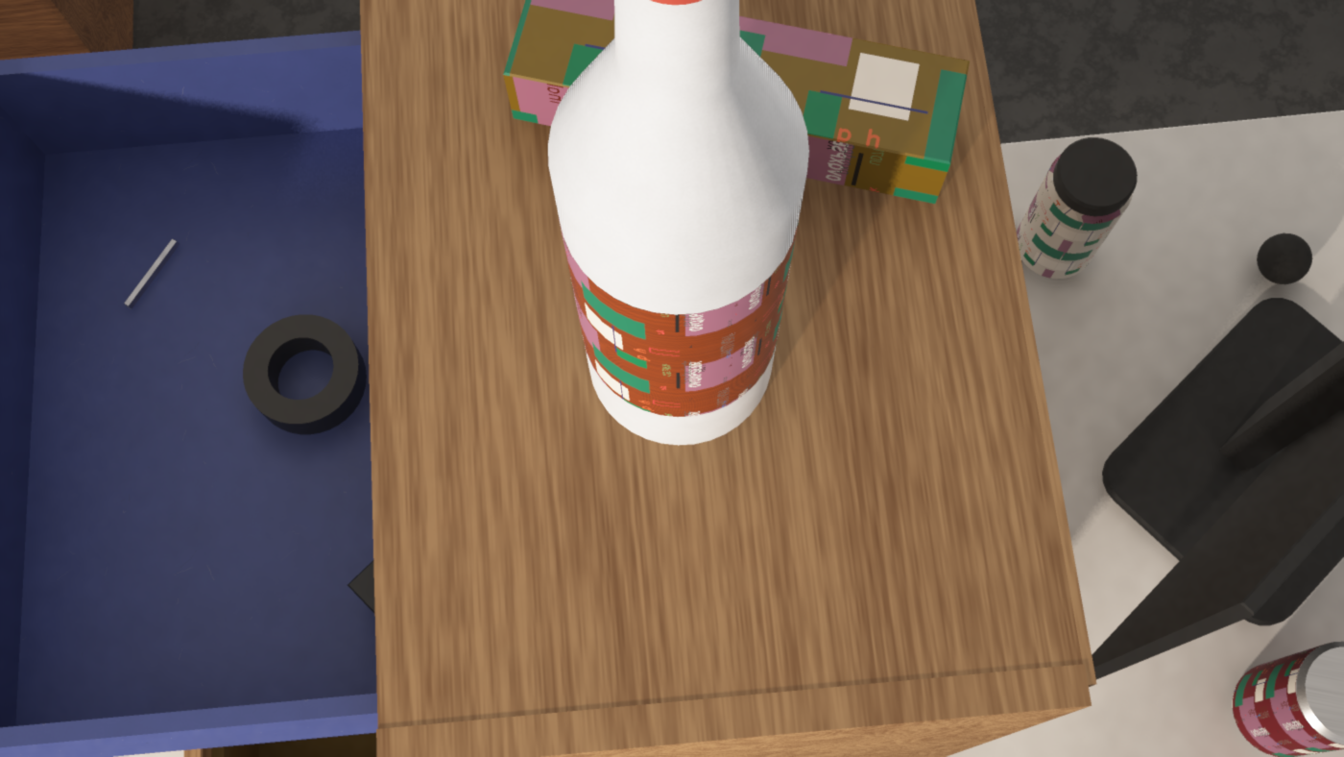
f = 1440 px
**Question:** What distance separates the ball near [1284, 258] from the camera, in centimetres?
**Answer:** about 109.7 cm

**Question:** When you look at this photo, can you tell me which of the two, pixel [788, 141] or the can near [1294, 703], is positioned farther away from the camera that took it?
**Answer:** the can near [1294, 703]

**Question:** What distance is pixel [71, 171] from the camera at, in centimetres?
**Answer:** about 75.2 cm

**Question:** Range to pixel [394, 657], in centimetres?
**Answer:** about 55.7 cm

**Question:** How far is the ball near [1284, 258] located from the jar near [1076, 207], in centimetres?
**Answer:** about 20.1 cm

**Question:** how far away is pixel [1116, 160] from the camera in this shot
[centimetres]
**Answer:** about 102.0 cm

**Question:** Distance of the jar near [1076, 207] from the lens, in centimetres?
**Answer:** about 101.7 cm

